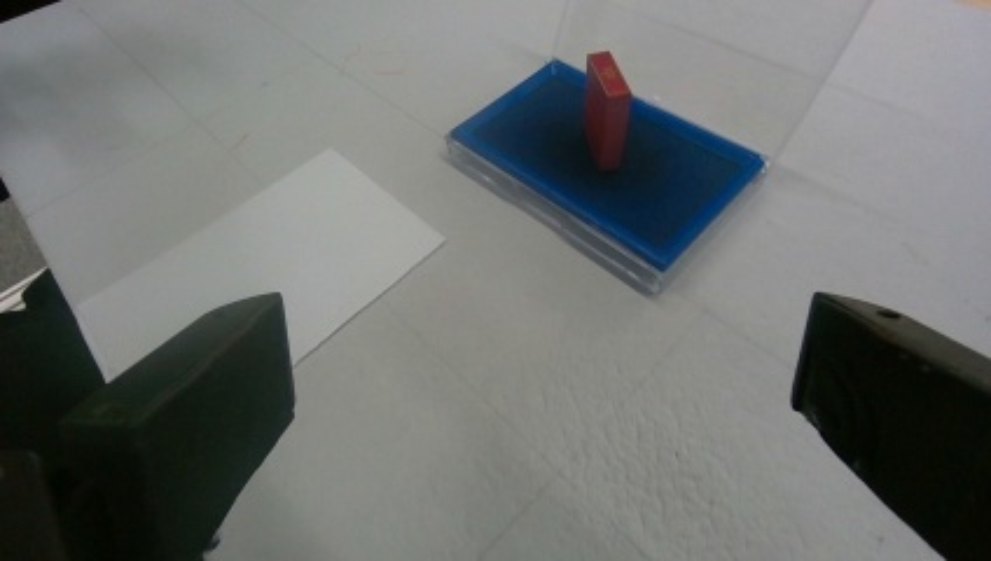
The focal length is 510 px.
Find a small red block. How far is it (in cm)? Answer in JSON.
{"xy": [608, 111], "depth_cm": 21.3}
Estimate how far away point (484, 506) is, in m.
0.177
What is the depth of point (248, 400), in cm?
7.6
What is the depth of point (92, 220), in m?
0.277
